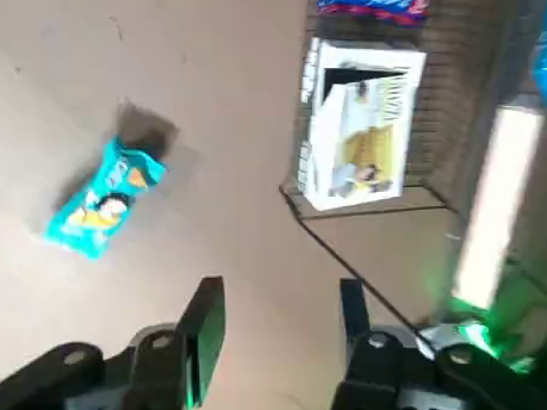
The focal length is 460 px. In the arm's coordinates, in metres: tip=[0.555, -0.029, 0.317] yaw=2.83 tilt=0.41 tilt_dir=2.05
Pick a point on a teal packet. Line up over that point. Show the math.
Teal packet: pixel (94, 215)
Where the gripper would land: (201, 73)
Error right in the picture ≈ -0.106 m
Error up in the picture ≈ -0.109 m
Picture right, in the arm's axes = (cos(yaw), sin(yaw)) = (cos(2.83), sin(2.83)) = (-0.952, 0.307)
Picture up, in the arm's axes = (-sin(yaw), cos(yaw)) = (-0.307, -0.952)
Move = error right × picture right + error up × picture up = -0.106 × (-0.952, 0.307) + (-0.109) × (-0.307, -0.952) = (0.134, 0.071) m
New position = tip + move = (0.555, -0.029) + (0.134, 0.071) = (0.689, 0.042) m
Distance to move = √(0.134² + 0.071²) = 0.152 m
Lined up already (within 0.02 m)? 0.152 ≥ 0.02, so no
